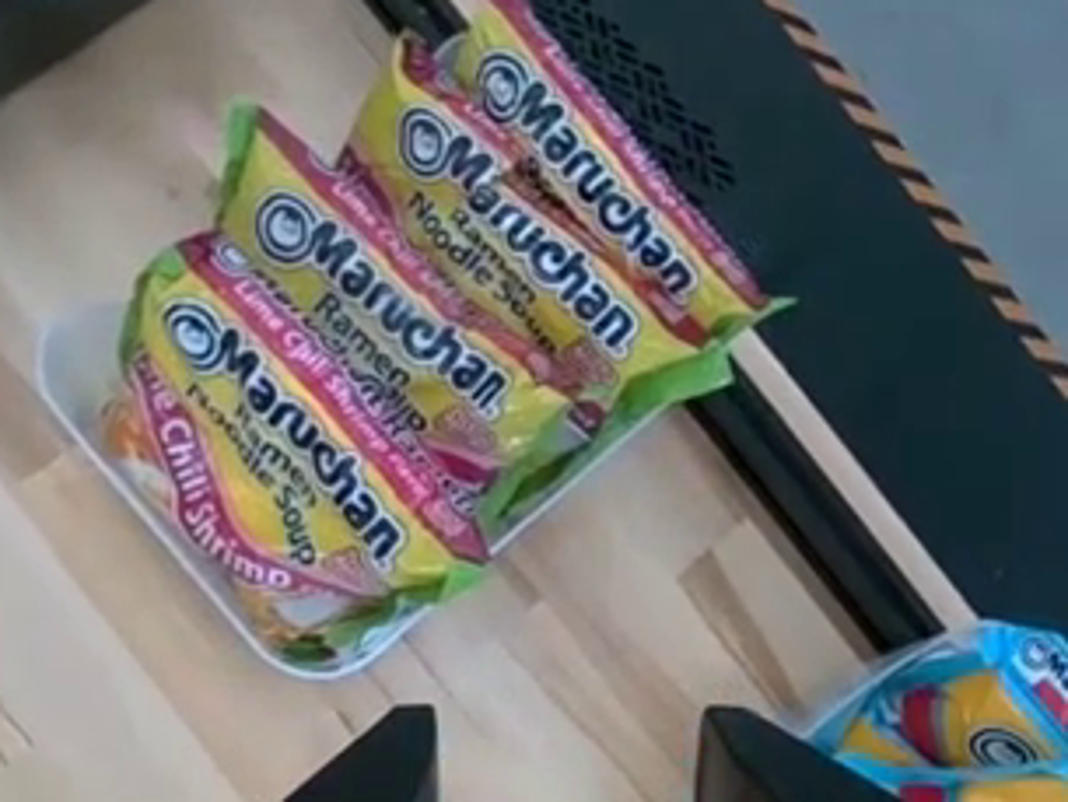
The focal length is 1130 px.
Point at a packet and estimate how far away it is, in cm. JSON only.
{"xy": [446, 369], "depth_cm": 33.9}
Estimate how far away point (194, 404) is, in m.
0.339
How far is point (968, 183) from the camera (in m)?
1.446
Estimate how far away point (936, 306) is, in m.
1.387
